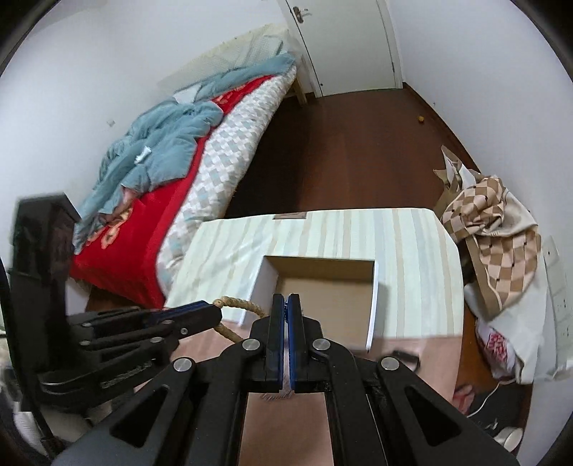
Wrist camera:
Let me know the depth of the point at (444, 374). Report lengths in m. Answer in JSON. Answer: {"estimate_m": 0.209}
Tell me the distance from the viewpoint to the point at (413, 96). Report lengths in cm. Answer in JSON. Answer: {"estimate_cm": 140.0}
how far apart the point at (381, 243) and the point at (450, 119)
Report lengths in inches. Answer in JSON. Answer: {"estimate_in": 50.1}
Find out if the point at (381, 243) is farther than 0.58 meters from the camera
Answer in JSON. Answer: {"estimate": false}
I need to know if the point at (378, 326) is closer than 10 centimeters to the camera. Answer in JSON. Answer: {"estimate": false}
